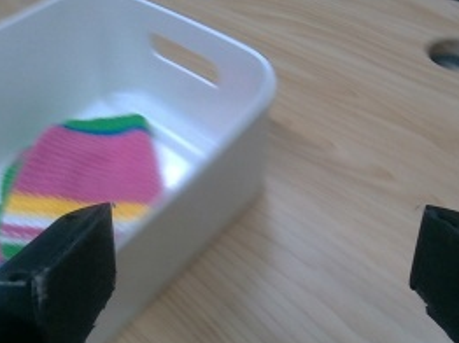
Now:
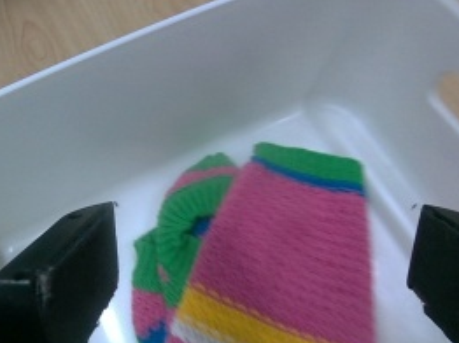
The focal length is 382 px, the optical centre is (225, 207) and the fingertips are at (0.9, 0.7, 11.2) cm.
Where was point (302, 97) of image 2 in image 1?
[96, 93]
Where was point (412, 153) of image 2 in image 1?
[172, 98]
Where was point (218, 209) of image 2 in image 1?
[27, 159]
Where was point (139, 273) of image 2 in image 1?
out of view
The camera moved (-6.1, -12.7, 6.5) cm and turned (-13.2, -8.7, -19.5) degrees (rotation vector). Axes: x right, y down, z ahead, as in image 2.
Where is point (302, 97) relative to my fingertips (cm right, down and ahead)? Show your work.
Match in image 1: (96, 93)
Lens distortion: small
With the camera's turn undone = (96, 93) rotated by (13.2, 8.7, 19.5) degrees = (210, -36)
Parallax in y = -36 - 97 = -133 px
Pixels from centre = -36 - 207 = -243 px
Depth = (focal length × move down - pixels from centre × move ahead) / parallax = (382 × (-12.7) - (-243) × 6.5) / (-133) = (-4851.4 - (-1579.5)) / (-133) = -3271.9 / (-133) = 24.6 cm
Right of the camera = (x - centre x) × depth / focal length = (302 - 225) × 24.6 / 382 = 5.0 cm
Down from the camera = (y - centre y) × depth / focal length = (97 - 207) × 24.6 / 382 = -7.1 cm
From the fingertips = (right, down, depth) - fingertips = (5.0, -7.1, 24.6) - (0.9, 0.7, 11.2) = (4.1, -7.8, 13.4) cm
Between the fingers? no
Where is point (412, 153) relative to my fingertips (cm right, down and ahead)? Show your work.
Match in image 1: (172, 98)
Lens distortion: small
With the camera's turn undone = (172, 98) rotated by (13.2, 8.7, 19.5) degrees = (286, -7)
Parallax in y = -7 - 153 = -160 px
Pixels from centre = -7 - 207 = -214 px
Depth = (focal length × move down - pixels from centre × move ahead) / parallax = (382 × (-12.7) - (-214) × 6.5) / (-160) = (-4851.4 - (-1391)) / (-160) = -3460.4 / (-160) = 21.6 cm
Right of the camera = (x - centre x) × depth / focal length = (412 - 225) × 21.6 / 382 = 10.6 cm
Down from the camera = (y - centre y) × depth / focal length = (153 - 207) × 21.6 / 382 = -3.1 cm
From the fingertips = (right, down, depth) - fingertips = (10.6, -3.1, 21.6) - (0.9, 0.7, 11.2) = (9.7, -3.8, 10.4) cm
Between the fingers? no
